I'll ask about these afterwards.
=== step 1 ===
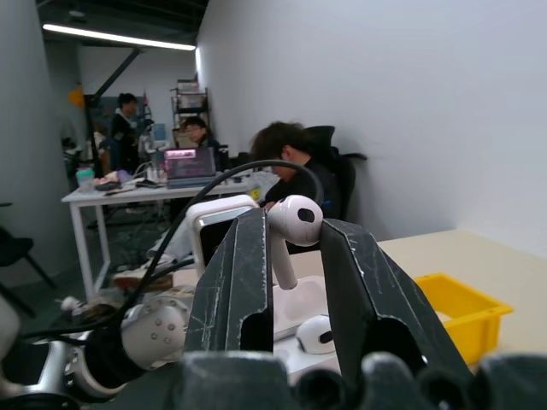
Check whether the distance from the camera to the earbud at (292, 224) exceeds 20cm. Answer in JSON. {"estimate": false}
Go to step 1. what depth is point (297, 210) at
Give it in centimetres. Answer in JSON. {"estimate_cm": 10.1}
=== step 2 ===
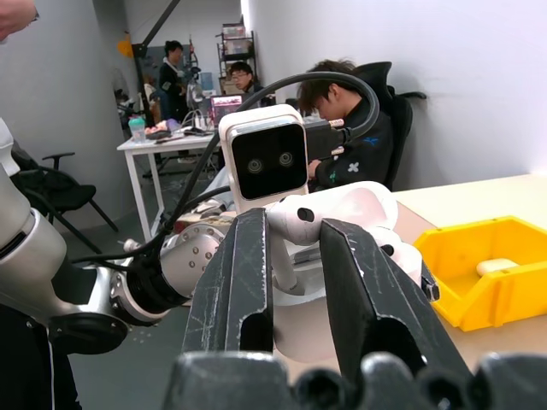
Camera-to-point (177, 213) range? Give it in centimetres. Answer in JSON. {"estimate_cm": 25.5}
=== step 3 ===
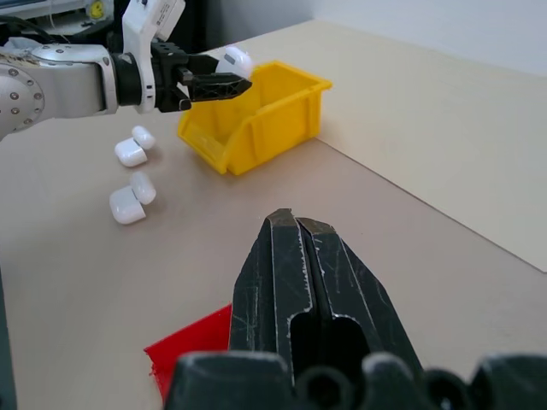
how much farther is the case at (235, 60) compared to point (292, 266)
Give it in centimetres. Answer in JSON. {"estimate_cm": 31.5}
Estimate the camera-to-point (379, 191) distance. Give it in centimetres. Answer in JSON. {"estimate_cm": 37.7}
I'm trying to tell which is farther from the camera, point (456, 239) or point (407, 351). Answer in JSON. {"estimate": "point (456, 239)"}
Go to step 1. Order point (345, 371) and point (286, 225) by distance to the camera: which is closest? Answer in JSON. {"estimate": "point (345, 371)"}
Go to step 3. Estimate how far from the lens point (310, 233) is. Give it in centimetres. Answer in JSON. {"estimate_cm": 7.6}
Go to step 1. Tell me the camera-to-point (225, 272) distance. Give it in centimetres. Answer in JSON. {"estimate_cm": 6.8}
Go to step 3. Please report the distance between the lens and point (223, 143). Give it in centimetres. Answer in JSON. {"estimate_cm": 47.1}
